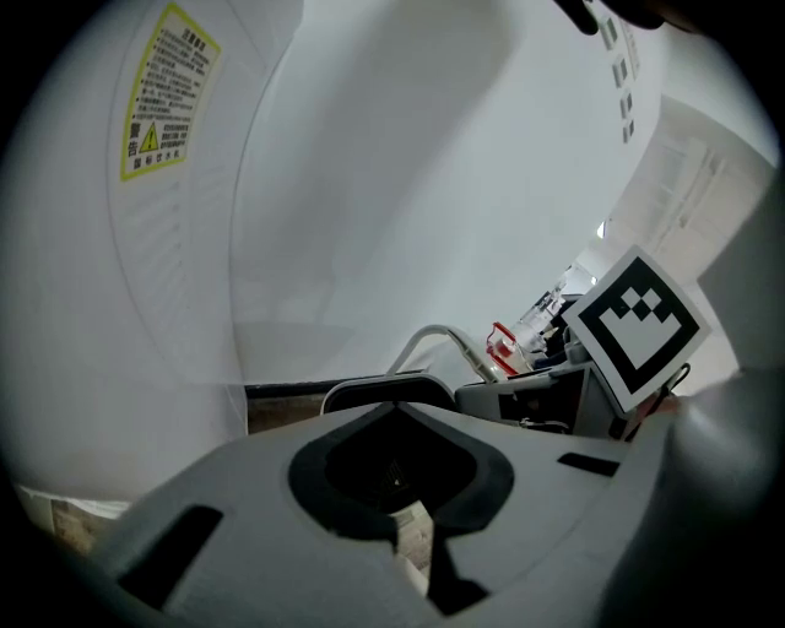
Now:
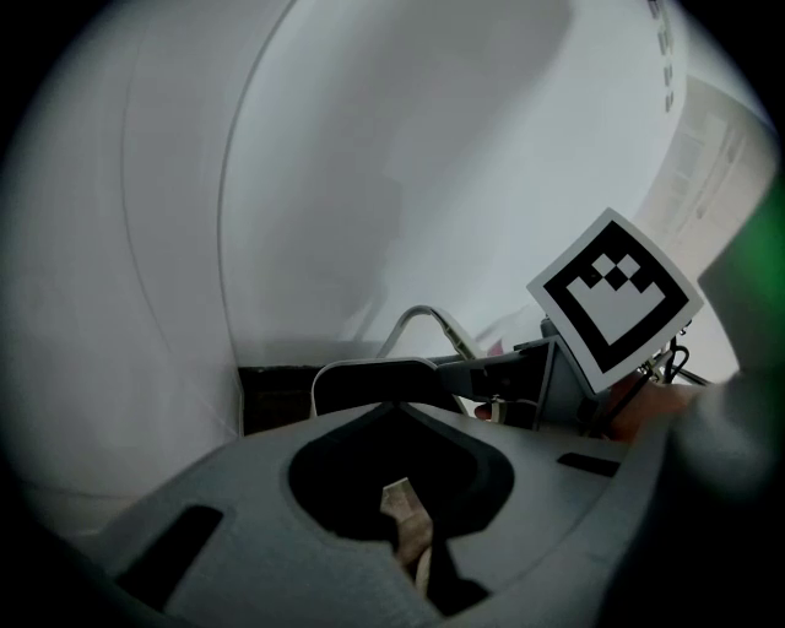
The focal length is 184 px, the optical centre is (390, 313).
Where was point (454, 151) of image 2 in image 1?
[341, 285]
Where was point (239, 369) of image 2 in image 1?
[246, 388]
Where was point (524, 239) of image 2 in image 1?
[423, 304]
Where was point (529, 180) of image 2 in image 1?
[409, 276]
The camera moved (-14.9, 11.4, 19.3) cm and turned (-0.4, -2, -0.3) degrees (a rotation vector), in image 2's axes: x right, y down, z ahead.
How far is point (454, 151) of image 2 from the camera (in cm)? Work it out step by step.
Match in image 1: (341, 285)
Lens distortion: too large to triangulate
Depth by eye ~ 15.2 cm
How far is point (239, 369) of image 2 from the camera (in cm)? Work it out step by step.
Match in image 1: (246, 388)
Lens distortion: too large to triangulate
Depth by eye ~ 26.8 cm
